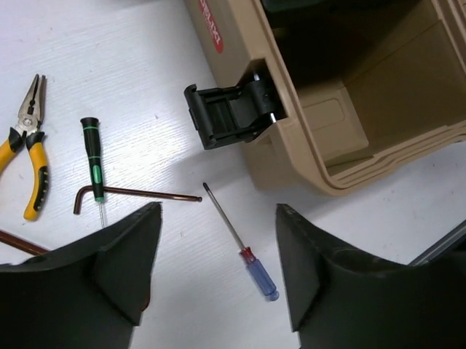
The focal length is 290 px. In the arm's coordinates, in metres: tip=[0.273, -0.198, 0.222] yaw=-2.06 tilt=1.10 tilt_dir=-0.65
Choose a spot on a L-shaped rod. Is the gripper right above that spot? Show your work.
L-shaped rod: at (138, 193)
Going straight down, the gripper lands at: (173, 222)
Offset right in the image: about -0.043 m
Offset up in the image: about 0.034 m
Image right, in the arm's axes = (cos(yaw), sin(yaw)) = (cos(-2.06), sin(-2.06)) = (-0.470, -0.883)
Image up, in the arm's axes = (-sin(yaw), cos(yaw)) = (0.883, -0.470)
Move = offset right * image right + offset up * image up = -0.043 * (-0.470, -0.883) + 0.034 * (0.883, -0.470) = (0.050, 0.022) m
New position = tip + move = (0.273, -0.198) + (0.050, 0.022) = (0.323, -0.176) m
Distance to move = sqrt(0.050^2 + 0.022^2) = 0.055 m
Lined up (within 0.02 m)? 0.055 >= 0.02, so no
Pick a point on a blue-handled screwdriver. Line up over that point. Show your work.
Blue-handled screwdriver: at (248, 257)
Going straight down, the gripper lands at: (173, 222)
Offset right in the image: about 0.093 m
Offset up in the image: about -0.043 m
Image right, in the arm's axes = (cos(yaw), sin(yaw)) = (cos(-2.06), sin(-2.06)) = (-0.470, -0.883)
Image up, in the arm's axes = (-sin(yaw), cos(yaw)) = (0.883, -0.470)
Move = offset right * image right + offset up * image up = 0.093 * (-0.470, -0.883) + (-0.043) * (0.883, -0.470) = (-0.082, -0.062) m
New position = tip + move = (0.273, -0.198) + (-0.082, -0.062) = (0.191, -0.260) m
Distance to move = sqrt((-0.082)^2 + (-0.062)^2) = 0.103 m
Lined up before the move (within 0.02 m)? 0.103 >= 0.02, so no
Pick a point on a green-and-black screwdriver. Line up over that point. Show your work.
Green-and-black screwdriver: at (92, 156)
Going straight down, the gripper lands at: (173, 222)
Offset right in the image: about -0.095 m
Offset up in the image: about 0.072 m
Image right, in the arm's axes = (cos(yaw), sin(yaw)) = (cos(-2.06), sin(-2.06)) = (-0.470, -0.883)
Image up, in the arm's axes = (-sin(yaw), cos(yaw)) = (0.883, -0.470)
Move = offset right * image right + offset up * image up = -0.095 * (-0.470, -0.883) + 0.072 * (0.883, -0.470) = (0.108, 0.050) m
New position = tip + move = (0.273, -0.198) + (0.108, 0.050) = (0.381, -0.148) m
Distance to move = sqrt(0.108^2 + 0.050^2) = 0.119 m
Lined up before the move (within 0.02 m)? 0.119 >= 0.02, so no
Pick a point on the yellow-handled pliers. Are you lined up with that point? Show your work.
Yellow-handled pliers: at (38, 158)
Going straight down, the gripper lands at: (173, 222)
Offset right in the image: about -0.150 m
Offset up in the image: about 0.066 m
Image right, in the arm's axes = (cos(yaw), sin(yaw)) = (cos(-2.06), sin(-2.06)) = (-0.470, -0.883)
Image up, in the arm's axes = (-sin(yaw), cos(yaw)) = (0.883, -0.470)
Move = offset right * image right + offset up * image up = -0.150 * (-0.470, -0.883) + 0.066 * (0.883, -0.470) = (0.129, 0.101) m
New position = tip + move = (0.273, -0.198) + (0.129, 0.101) = (0.402, -0.097) m
Distance to move = sqrt(0.129^2 + 0.101^2) = 0.164 m
Lined up (within 0.02 m)? 0.164 >= 0.02, so no
